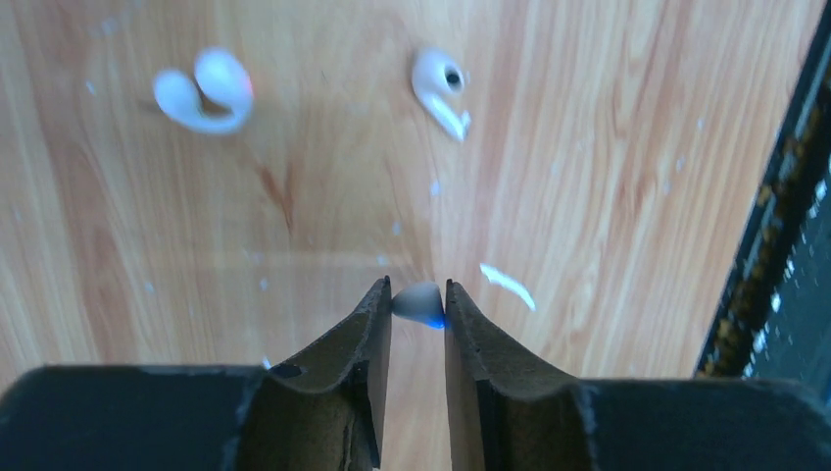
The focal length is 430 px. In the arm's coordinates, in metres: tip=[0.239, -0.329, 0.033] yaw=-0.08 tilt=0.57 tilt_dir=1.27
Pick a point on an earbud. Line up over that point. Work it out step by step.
Earbud: pixel (437, 71)
Where the gripper would land: (411, 265)
Gap right in the image ~ 0.006 m
Gap up in the image ~ 0.073 m
Image right, in the arm's axes = (cos(yaw), sin(yaw)) = (cos(-0.08), sin(-0.08)) = (0.997, -0.080)
Image up, in the arm's axes = (-sin(yaw), cos(yaw)) = (0.080, 0.997)
Move = gap right * image right + gap up * image up = 0.006 * (0.997, -0.080) + 0.073 * (0.080, 0.997) = (0.012, 0.072) m
Goal = tip + move = (0.239, -0.329) + (0.012, 0.072) = (0.251, -0.257) m
Length of the move = sqrt(0.012**2 + 0.072**2) = 0.073 m
Lined up already (within 0.02 m)? 0.073 >= 0.02, so no
